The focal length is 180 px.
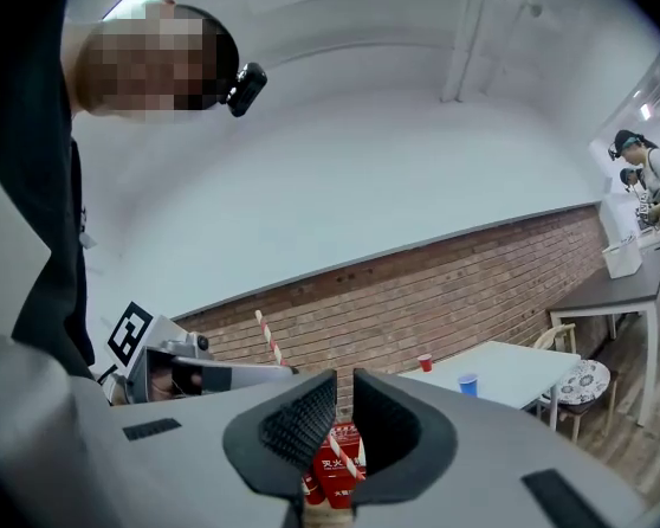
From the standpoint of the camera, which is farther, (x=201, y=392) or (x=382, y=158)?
(x=382, y=158)

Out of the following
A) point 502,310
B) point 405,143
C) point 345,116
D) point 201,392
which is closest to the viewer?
point 201,392

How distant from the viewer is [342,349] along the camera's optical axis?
98.5 cm

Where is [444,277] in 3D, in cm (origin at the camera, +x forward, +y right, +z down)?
(99.0, 71.4, 7.5)

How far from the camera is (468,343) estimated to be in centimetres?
84.5

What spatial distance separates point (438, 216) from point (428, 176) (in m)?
0.300

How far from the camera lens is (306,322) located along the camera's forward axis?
42.16 inches

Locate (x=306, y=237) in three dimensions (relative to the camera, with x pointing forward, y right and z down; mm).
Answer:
(1044, -136, -157)

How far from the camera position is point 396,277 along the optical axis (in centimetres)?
104.7

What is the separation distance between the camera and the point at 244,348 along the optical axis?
1098mm

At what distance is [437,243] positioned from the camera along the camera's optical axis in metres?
1.055

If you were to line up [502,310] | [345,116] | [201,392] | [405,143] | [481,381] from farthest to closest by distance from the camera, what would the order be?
[345,116]
[405,143]
[502,310]
[481,381]
[201,392]

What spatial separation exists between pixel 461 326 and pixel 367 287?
2.120ft

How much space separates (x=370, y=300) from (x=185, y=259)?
1.401 m

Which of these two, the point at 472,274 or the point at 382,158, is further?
the point at 382,158

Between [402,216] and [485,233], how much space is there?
670mm

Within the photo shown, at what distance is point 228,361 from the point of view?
1.092 metres

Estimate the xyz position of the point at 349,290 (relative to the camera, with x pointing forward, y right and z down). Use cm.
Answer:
(107.7, 12.0, 16.4)

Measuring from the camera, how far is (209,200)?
4.078 feet

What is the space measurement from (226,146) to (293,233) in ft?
3.694

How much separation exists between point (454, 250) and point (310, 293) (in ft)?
3.246

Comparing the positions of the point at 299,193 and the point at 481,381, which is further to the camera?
the point at 299,193

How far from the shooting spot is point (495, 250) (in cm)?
96.5
